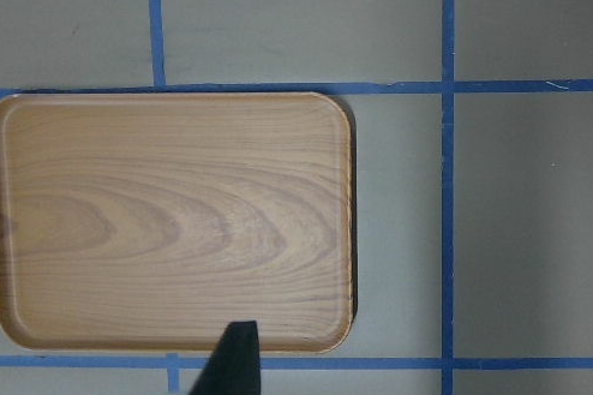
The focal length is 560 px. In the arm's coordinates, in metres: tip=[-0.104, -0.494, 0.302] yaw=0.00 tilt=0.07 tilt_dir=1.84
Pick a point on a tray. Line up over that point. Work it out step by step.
Tray: at (160, 219)
Spot straight below the gripper: (406, 185)
Error right in the image ≈ -0.213 m
Error up in the image ≈ -0.026 m
Image right, in the arm's axes = (cos(yaw), sin(yaw)) = (cos(0.00), sin(0.00)) = (1.000, 0.000)
Image up, in the arm's axes = (-sin(yaw), cos(yaw)) = (0.000, 1.000)
Move = error right · image right + error up · image up = -0.213 · (1.000, 0.000) + (-0.026) · (0.000, 1.000) = (-0.213, -0.026) m
New position = tip + move = (-0.104, -0.494) + (-0.213, -0.026) = (-0.317, -0.520) m
Length of the move = √((-0.213)² + (-0.026)²) = 0.215 m
Lined up to begin with (within 0.02 m)? 0.215 ≥ 0.02, so no
